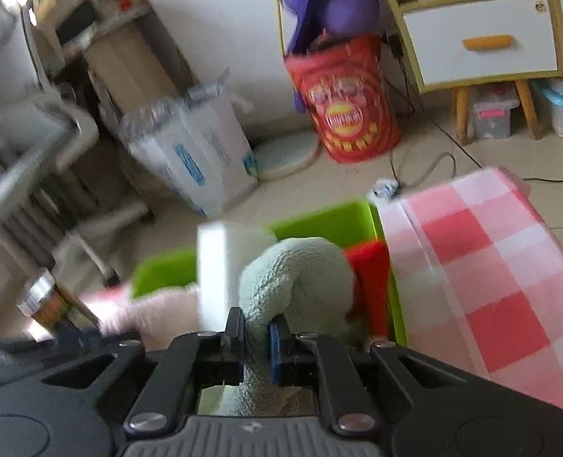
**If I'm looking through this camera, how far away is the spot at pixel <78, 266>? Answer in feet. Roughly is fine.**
4 ft.

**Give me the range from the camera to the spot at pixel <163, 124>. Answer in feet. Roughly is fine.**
3 ft.

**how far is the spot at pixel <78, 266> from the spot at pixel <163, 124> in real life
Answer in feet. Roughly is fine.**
2 ft.

